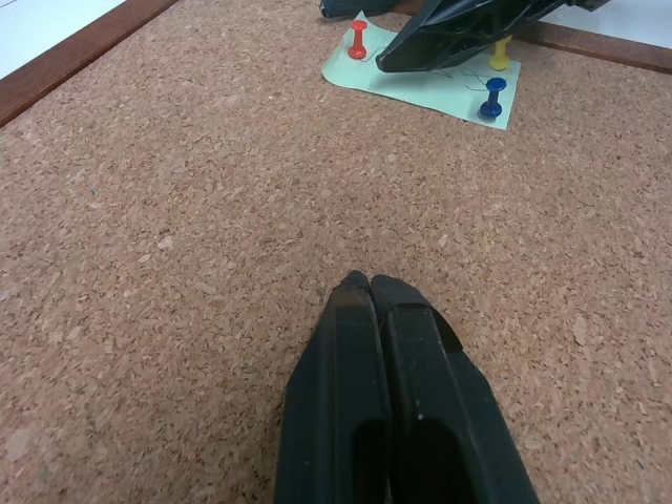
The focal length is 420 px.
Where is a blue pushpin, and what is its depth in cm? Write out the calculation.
Pixel: (490, 109)
Opposite edges: (489, 117), (495, 78)
Size in the image = √((495 - 489)² + (117 - 78)²) = 39 px
Actual size ≈ 1.3 cm
Distance = focal length × actual size / size in the image = 420 × 1.3 / 39 = 14.0 cm
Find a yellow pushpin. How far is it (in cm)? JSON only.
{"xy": [498, 62], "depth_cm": 16.7}
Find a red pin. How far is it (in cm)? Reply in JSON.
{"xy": [358, 51], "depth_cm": 16.9}
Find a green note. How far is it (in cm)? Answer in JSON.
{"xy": [454, 91], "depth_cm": 15.8}
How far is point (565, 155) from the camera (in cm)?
14.1
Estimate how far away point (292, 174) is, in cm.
12.9
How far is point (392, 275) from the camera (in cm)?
10.9
